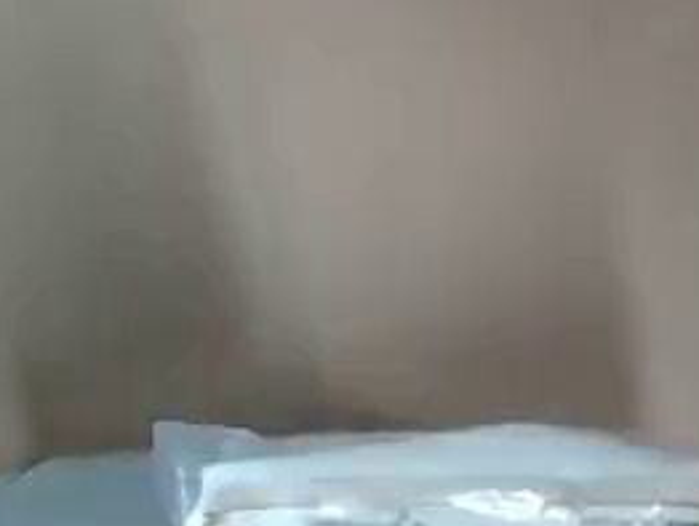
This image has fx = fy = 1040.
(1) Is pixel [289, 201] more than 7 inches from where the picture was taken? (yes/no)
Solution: yes
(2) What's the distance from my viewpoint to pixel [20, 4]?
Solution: Maybe 33.5 centimeters.
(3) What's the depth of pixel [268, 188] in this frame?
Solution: The depth is 31.2 centimeters.
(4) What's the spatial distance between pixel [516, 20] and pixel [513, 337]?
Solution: Roughly 8.6 centimeters in a straight line.
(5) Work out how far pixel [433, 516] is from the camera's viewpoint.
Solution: The camera is 10.0 centimeters from pixel [433, 516].
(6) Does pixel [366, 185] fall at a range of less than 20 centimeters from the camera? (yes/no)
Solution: no
